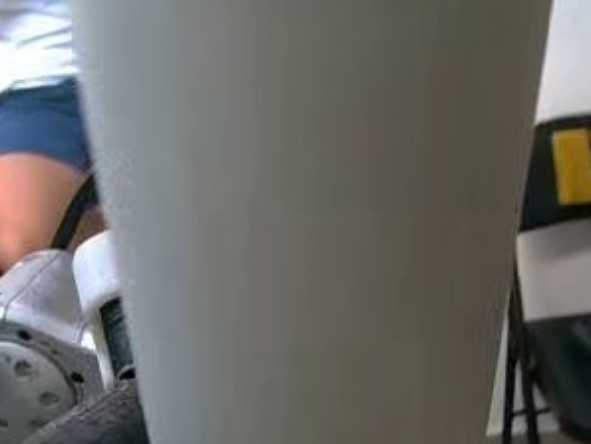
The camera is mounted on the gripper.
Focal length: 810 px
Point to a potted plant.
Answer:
potted plant not visible
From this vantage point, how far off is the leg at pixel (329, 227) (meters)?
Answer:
0.060 m
